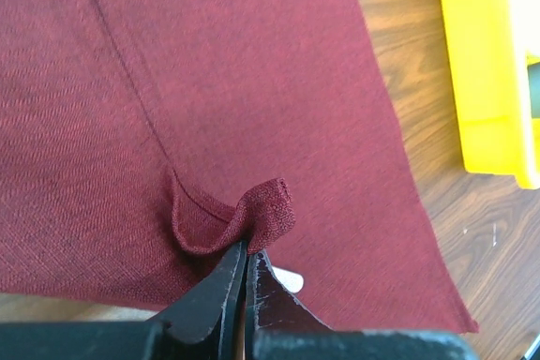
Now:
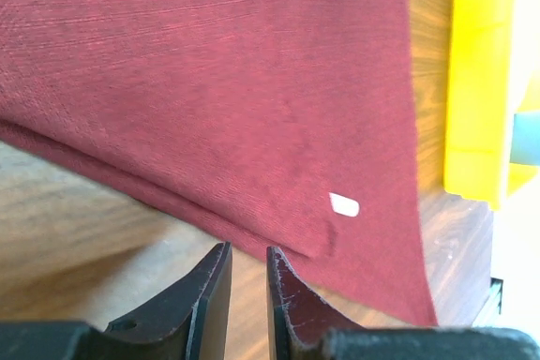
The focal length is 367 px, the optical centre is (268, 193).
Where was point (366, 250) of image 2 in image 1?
[343, 270]
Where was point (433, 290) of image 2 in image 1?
[470, 288]
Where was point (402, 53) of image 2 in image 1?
[355, 32]
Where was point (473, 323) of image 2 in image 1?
out of view
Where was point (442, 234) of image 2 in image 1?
[473, 221]
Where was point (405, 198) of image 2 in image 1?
[398, 196]
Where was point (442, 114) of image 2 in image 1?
[444, 83]
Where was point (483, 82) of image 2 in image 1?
[484, 35]
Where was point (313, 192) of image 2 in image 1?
hidden
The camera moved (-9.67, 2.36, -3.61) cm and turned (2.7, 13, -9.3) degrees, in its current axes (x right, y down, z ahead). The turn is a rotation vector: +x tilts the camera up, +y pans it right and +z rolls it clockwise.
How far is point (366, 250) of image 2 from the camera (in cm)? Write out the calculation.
Same point in image 1: (343, 270)
Lens distortion: small
With the camera's turn undone = (343, 270) rotated by (-2.7, -13, 9.3) degrees = (245, 291)
Disparity in x = 245 - 366 = -121 px
Pixels from centre = 245 - 268 = -23 px
Depth = (focal length * move right - pixels from centre * move ahead) / disparity = (367 * (-9.67) - (-23) * (-3.61)) / (-121) = (-3548.89 - 83.03) / (-121) = -3631.92 / (-121) = 30.0 cm
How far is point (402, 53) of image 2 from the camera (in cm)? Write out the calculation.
Same point in image 1: (355, 32)
Lens distortion: small
With the camera's turn undone = (355, 32) rotated by (-2.7, -13, 9.3) degrees = (292, 66)
Disparity in x = 292 - 402 = -110 px
Pixels from centre = 292 - 268 = 24 px
Depth = (focal length * move right - pixels from centre * move ahead) / disparity = (367 * (-9.67) - 24 * (-3.61)) / (-110) = (-3548.89 - (-86.64)) / (-110) = -3462.25 / (-110) = 31.5 cm
